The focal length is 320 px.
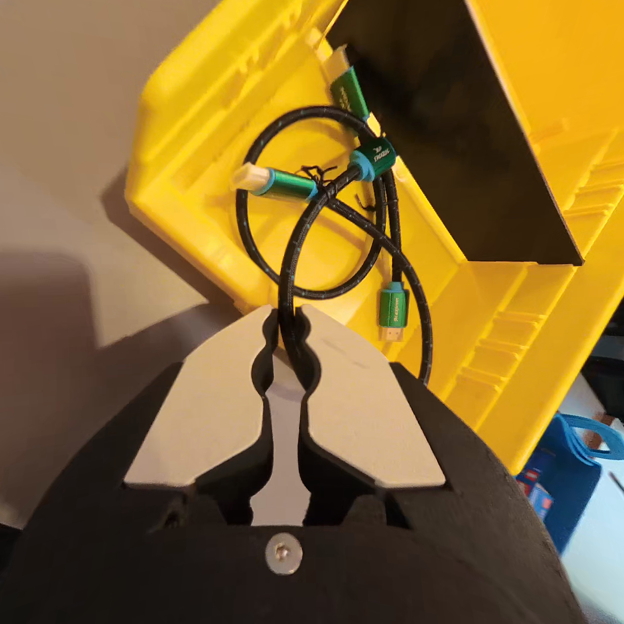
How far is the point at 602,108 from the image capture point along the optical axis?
0.26 metres

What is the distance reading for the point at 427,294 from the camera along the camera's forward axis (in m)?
0.26

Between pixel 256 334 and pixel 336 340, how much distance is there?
26 mm

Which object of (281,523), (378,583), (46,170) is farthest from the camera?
(281,523)

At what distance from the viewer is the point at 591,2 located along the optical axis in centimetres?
22.7

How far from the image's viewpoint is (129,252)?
16.3 cm

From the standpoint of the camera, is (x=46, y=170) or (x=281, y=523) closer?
(x=46, y=170)

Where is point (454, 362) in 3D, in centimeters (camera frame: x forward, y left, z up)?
(21.9, -9.2, -3.5)

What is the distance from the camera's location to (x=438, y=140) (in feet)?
0.66

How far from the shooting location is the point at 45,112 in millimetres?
144

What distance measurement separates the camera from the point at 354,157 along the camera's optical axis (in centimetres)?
17.8

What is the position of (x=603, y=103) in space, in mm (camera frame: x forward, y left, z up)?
(261, -210, 150)

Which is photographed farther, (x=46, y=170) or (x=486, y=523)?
(x=46, y=170)

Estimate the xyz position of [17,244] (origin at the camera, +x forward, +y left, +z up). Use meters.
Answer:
(0.141, 0.136, 0.030)

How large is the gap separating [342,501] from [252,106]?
173 mm

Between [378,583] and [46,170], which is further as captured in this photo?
[46,170]

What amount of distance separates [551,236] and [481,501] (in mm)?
199

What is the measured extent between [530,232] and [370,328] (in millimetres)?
114

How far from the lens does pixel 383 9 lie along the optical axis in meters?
0.17

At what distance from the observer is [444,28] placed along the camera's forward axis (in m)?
0.16

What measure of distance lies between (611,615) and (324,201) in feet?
7.52

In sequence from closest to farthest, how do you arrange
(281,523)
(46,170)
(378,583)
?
1. (378,583)
2. (46,170)
3. (281,523)

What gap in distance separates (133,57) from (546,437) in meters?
0.85
